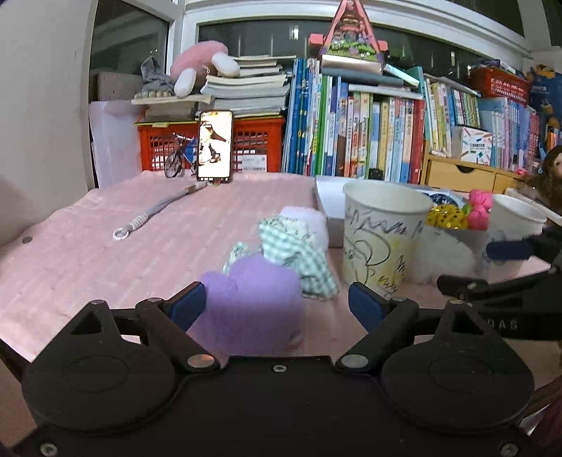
the worktop located at x=105, y=246 vs the fuzzy purple plush located at x=253, y=295 nearer: the fuzzy purple plush
Distance (the green checked cloth located at x=295, y=246, the fuzzy purple plush located at x=253, y=295): 5 cm
the point at x=60, y=293 to the point at x=275, y=120 dist: 52 cm
point-to-point distance the worktop located at x=105, y=246–the point at x=217, y=44: 56 cm
the point at x=370, y=178–the point at x=104, y=231 distance: 61 cm
the point at x=275, y=120 observed depth: 56 cm
the green checked cloth located at x=295, y=246 distance from viewpoint: 18 cm
